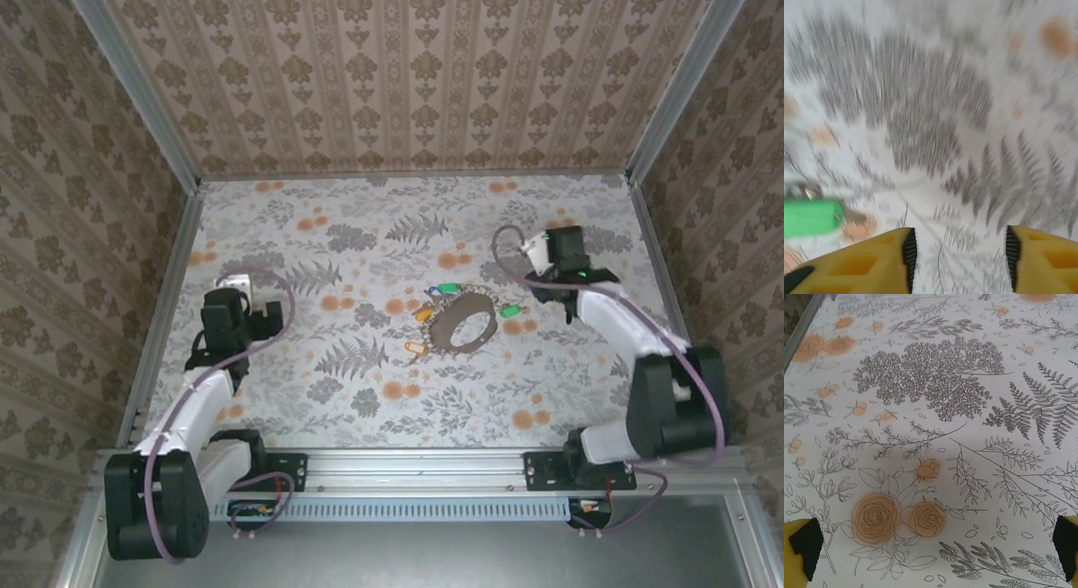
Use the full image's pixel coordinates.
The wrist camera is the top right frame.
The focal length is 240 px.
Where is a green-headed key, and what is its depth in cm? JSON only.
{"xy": [800, 219], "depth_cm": 14.8}
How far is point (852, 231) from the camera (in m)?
0.161
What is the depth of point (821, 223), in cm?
15.2
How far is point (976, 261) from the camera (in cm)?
19.3
